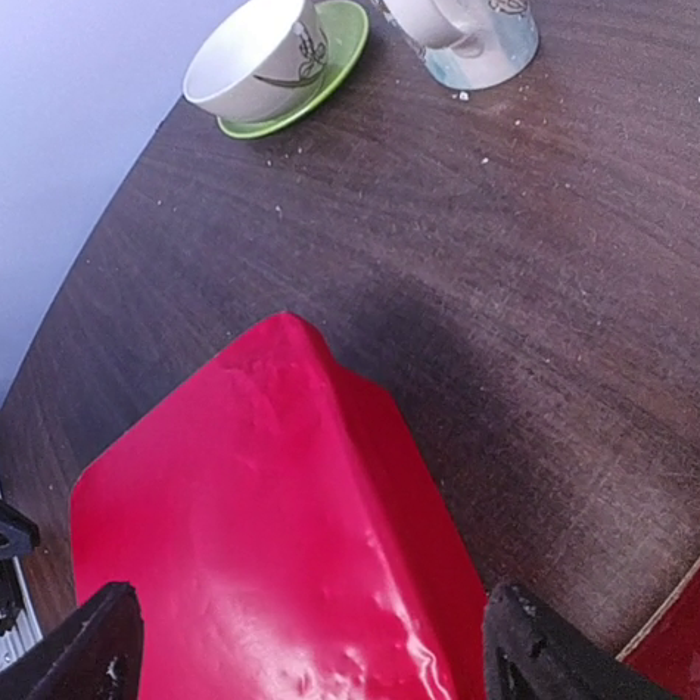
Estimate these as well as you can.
Which item is closer to the fingertips of the robot's gripper, the shallow red tray at (270, 512) or the mug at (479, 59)?
Answer: the shallow red tray
Would the fingertips overshoot the level of the cup were the gripper moved 20 cm forward along its axis?
Answer: no
Moving the mug horizontally to reach the cup: right or left?
Answer: left
Given the shallow red tray at (270, 512), is the cup down or up from it in the picture?
Answer: up
